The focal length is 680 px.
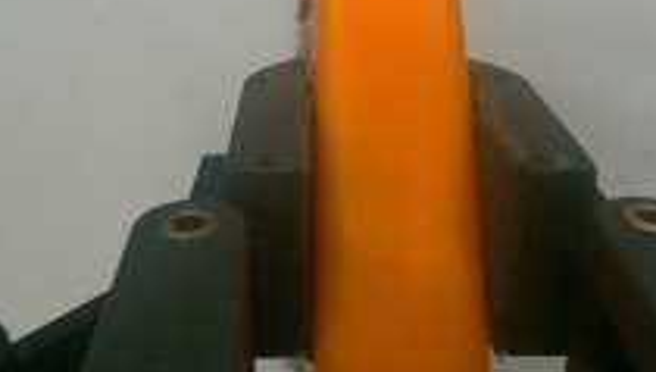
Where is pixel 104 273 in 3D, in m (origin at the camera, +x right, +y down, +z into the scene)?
(-0.070, 0.027, 0.217)

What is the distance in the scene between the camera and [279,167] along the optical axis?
0.251 ft

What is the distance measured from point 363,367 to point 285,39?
0.180 m

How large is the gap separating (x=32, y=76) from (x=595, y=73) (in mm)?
209

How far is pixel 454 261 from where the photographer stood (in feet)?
0.275

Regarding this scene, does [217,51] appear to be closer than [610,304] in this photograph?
No

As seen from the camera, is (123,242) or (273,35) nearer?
(123,242)

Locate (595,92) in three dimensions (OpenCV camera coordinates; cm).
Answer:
(8.2, -2.9, 20.7)

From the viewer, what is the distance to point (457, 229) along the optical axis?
84 mm

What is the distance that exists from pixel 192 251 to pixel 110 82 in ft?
0.660

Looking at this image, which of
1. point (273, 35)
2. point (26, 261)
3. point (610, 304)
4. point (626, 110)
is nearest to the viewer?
point (610, 304)

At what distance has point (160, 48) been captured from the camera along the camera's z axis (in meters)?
0.256

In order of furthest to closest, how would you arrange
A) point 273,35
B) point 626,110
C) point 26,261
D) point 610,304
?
point 273,35 > point 26,261 > point 626,110 > point 610,304

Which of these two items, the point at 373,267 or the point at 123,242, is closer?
the point at 373,267

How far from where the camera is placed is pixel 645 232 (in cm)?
7.2

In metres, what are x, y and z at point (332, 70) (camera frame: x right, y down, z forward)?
(0.001, -0.014, 0.079)

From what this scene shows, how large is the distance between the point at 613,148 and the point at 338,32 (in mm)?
144

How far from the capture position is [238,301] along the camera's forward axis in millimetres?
64

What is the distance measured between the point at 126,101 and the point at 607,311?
8.25 inches

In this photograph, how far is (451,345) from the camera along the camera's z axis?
0.269 feet

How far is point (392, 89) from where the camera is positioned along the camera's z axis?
78mm

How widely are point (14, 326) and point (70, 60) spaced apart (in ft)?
0.346

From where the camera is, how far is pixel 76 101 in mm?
253
